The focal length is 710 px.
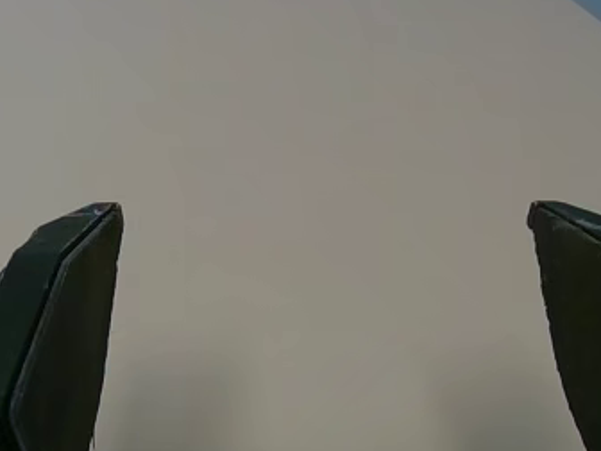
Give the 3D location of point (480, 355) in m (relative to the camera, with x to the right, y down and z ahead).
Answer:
(0.047, 0.034, 0.191)

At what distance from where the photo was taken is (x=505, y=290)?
8.34 inches

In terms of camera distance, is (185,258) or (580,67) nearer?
(185,258)

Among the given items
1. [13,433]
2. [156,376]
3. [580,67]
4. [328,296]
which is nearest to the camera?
[13,433]

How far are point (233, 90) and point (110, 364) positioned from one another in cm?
13.9

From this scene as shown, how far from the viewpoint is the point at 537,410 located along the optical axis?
180mm

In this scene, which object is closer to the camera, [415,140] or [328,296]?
[328,296]

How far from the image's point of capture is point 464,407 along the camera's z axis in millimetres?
177

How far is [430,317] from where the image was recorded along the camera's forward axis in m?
0.199

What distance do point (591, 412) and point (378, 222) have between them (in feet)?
0.427

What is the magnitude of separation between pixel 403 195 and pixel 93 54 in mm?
140

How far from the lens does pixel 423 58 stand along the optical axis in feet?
1.071

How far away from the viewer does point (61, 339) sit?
0.300 feet

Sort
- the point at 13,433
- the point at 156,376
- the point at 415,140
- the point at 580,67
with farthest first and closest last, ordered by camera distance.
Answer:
the point at 580,67 > the point at 415,140 > the point at 156,376 > the point at 13,433

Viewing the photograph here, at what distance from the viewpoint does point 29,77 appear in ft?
0.860

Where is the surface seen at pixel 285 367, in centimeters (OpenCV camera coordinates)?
(-0.4, 3.5, 17.8)

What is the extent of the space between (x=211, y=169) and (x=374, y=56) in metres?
0.119

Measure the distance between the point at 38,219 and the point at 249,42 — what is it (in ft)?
0.474

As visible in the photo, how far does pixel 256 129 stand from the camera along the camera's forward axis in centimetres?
25.8

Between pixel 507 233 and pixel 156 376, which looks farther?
pixel 507 233

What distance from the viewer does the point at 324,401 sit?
0.565 ft

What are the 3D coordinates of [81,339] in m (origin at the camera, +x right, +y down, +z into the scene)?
(-0.031, 0.016, 0.099)

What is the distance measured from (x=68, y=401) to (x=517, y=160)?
0.214m
